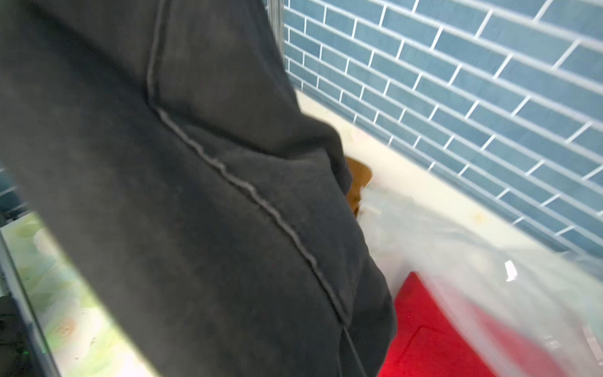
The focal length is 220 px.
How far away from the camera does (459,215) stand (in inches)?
19.90

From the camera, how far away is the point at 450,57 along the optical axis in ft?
1.493

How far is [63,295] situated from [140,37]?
49.3 cm

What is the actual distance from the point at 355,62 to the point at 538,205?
513 mm

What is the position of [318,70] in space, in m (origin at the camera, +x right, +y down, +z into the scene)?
(0.054, -0.339, 0.703)

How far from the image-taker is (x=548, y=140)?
403mm

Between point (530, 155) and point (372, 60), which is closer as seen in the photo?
point (530, 155)

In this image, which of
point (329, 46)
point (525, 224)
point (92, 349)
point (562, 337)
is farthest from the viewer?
point (329, 46)

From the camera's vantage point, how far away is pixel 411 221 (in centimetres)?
48.5

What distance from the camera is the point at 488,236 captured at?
47.8cm

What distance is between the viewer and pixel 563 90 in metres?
0.363

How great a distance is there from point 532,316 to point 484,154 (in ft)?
0.993

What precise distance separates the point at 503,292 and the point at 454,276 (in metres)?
0.094

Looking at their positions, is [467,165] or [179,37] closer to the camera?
[179,37]

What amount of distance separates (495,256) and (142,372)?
0.647 m

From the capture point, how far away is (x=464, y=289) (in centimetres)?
40.8

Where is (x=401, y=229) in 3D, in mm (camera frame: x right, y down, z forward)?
(214, 82, 471)

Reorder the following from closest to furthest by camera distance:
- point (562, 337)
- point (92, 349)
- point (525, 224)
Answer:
point (92, 349)
point (562, 337)
point (525, 224)

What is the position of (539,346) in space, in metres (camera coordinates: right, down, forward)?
(0.400, 0.247, 0.360)

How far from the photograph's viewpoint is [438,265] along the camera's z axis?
0.431 m

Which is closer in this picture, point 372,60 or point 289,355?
point 289,355

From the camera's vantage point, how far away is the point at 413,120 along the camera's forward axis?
0.570m

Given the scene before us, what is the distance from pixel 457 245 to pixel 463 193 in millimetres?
168
